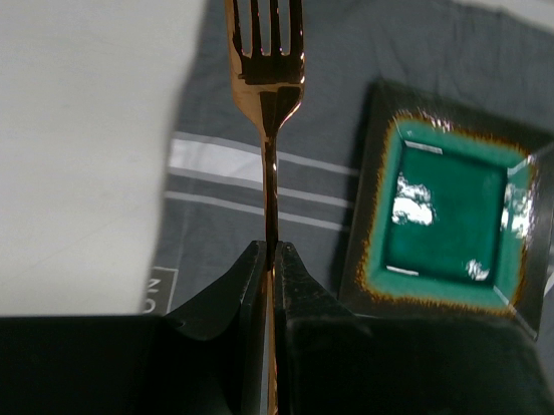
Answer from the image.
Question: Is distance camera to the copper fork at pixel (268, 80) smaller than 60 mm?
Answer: no

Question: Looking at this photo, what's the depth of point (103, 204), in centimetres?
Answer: 31.0 cm

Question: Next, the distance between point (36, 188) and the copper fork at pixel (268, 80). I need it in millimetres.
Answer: 251 mm

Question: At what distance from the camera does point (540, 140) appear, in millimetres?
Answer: 379 mm

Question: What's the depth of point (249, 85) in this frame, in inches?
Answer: 5.1 in

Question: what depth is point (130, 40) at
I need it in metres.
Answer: 0.324 m

